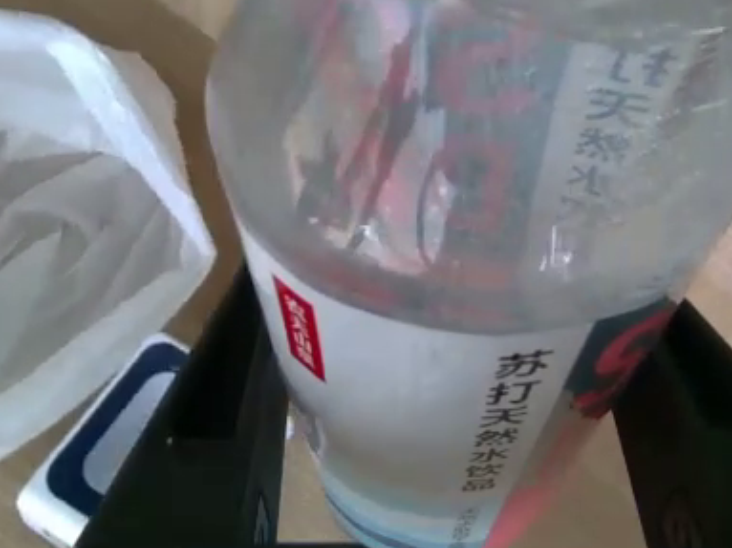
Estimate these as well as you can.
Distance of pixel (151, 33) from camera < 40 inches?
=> yes
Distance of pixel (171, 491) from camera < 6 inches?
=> yes
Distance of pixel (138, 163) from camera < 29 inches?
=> yes
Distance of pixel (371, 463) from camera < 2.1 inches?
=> no
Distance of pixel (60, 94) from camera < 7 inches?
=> no
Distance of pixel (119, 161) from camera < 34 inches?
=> yes
